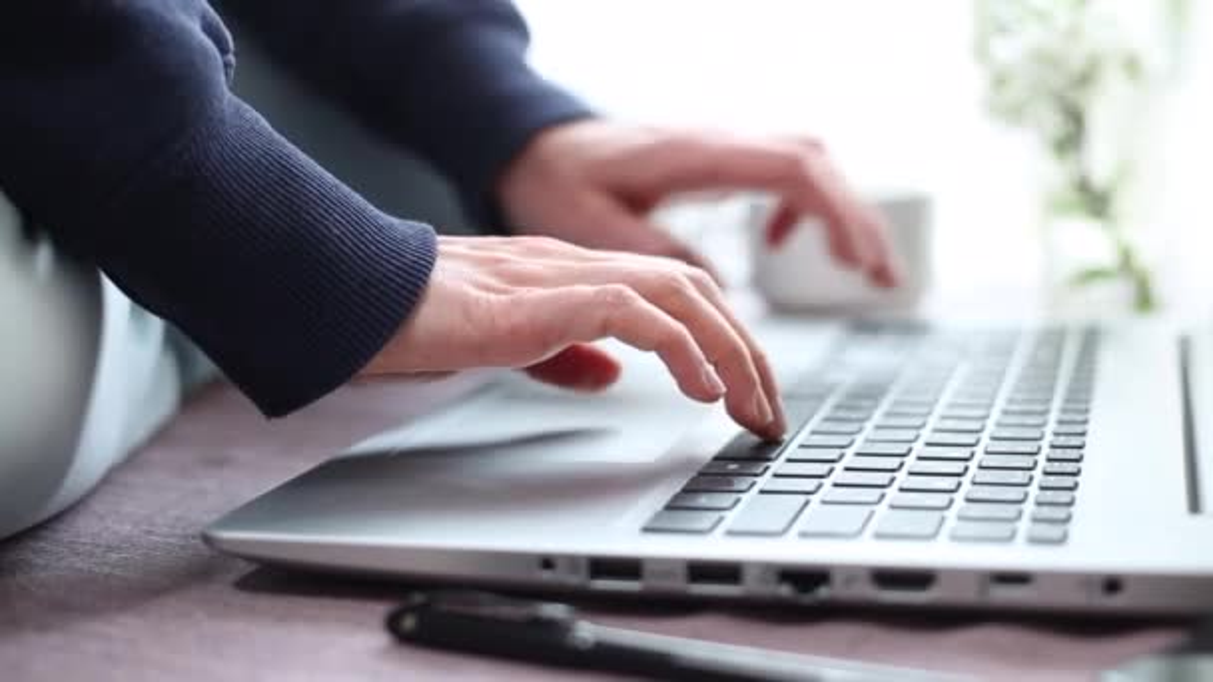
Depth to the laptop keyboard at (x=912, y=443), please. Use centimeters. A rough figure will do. 68 centimeters
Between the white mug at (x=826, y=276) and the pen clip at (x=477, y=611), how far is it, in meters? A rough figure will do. 0.52 meters
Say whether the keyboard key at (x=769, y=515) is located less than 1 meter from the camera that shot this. Yes
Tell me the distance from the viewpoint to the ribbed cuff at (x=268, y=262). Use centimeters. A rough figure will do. 63 centimeters
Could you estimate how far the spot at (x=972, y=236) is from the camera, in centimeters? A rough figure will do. 120 centimeters
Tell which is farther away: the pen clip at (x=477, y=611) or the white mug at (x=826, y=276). The white mug
